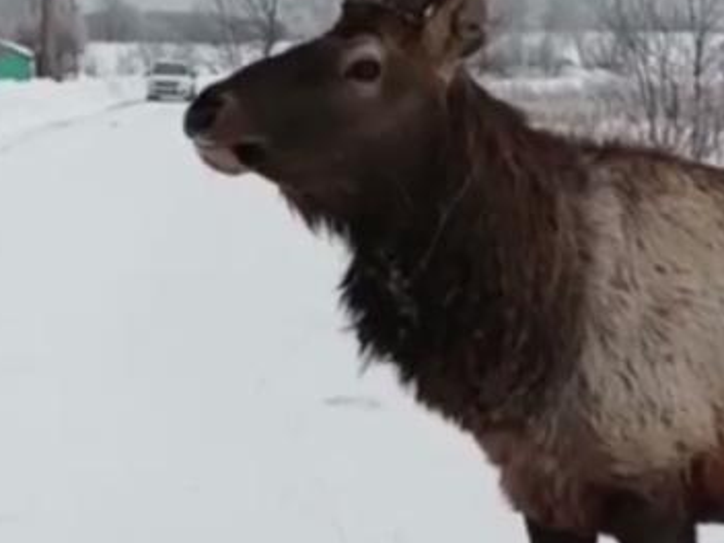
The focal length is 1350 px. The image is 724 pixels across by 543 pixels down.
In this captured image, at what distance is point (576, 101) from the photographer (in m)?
4.13

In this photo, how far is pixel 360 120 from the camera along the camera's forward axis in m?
3.11

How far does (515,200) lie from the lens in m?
3.31

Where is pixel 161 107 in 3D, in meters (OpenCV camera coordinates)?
(-1.51, -1.23, 10.16)

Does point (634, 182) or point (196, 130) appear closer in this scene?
point (196, 130)

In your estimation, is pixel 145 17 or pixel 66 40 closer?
pixel 145 17

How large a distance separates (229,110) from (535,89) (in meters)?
1.28

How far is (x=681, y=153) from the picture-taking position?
3856 mm

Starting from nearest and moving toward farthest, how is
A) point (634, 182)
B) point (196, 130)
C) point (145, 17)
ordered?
point (196, 130) < point (634, 182) < point (145, 17)

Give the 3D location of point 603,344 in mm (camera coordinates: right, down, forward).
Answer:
(582, 176, 3230)

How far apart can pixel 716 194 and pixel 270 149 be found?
1.21 metres

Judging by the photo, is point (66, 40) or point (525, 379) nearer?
point (525, 379)

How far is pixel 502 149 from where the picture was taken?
3332 millimetres

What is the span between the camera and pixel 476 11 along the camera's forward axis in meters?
3.10

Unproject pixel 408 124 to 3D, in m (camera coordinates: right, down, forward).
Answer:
(0.11, -0.35, 3.18)

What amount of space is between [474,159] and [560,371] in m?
0.56

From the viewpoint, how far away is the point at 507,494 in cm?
341

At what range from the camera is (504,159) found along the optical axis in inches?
131

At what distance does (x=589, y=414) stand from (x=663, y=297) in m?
0.35

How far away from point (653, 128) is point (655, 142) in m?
0.36

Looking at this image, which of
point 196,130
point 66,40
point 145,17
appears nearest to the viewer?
point 196,130

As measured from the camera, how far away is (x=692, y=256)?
3.32m

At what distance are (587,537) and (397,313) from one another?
31.9 inches
